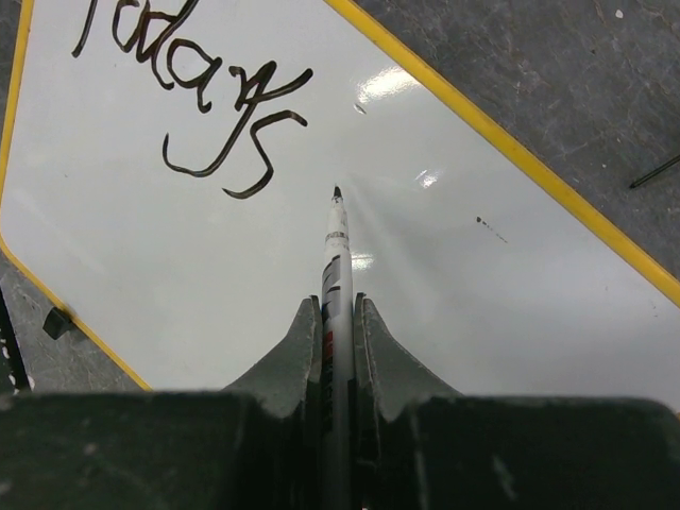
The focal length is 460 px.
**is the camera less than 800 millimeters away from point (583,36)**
Yep.

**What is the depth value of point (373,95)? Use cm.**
That's 17.2 centimeters.

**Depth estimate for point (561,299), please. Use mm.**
Roughly 171 millimeters.

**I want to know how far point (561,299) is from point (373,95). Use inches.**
approx 4.1 inches

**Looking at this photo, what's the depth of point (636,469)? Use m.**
Roughly 0.031 meters from the viewpoint.

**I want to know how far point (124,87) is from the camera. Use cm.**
22.3 centimeters.

